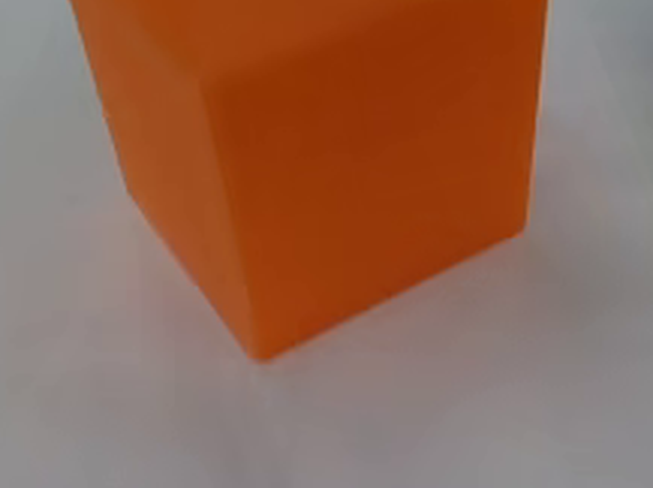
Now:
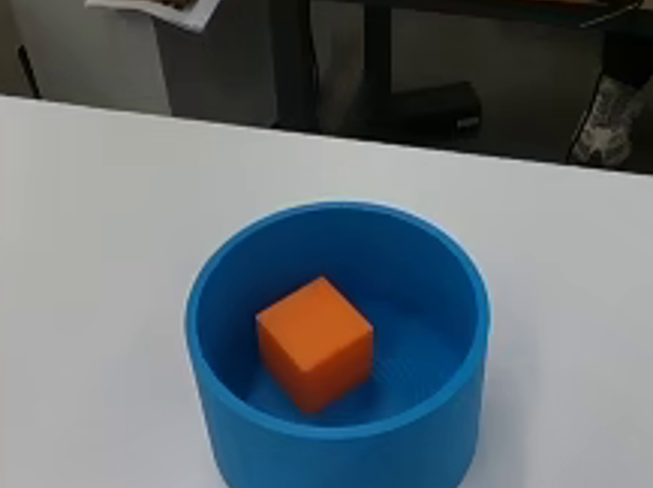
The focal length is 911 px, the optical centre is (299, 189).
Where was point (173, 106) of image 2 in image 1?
out of view
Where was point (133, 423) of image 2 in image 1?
out of view
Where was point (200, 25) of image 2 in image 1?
out of view
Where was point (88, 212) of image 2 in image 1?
out of view
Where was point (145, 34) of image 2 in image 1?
out of view
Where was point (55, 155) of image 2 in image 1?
out of view
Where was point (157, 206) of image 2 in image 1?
out of view
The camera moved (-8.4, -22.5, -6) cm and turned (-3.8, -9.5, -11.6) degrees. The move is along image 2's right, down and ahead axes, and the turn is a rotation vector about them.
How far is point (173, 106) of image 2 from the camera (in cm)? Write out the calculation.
In image 1: out of view, so can't triangulate
Estimated depth: about 173.4 cm
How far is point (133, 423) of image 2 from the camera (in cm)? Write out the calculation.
In image 1: out of view, so can't triangulate
Estimated depth: about 56.8 cm
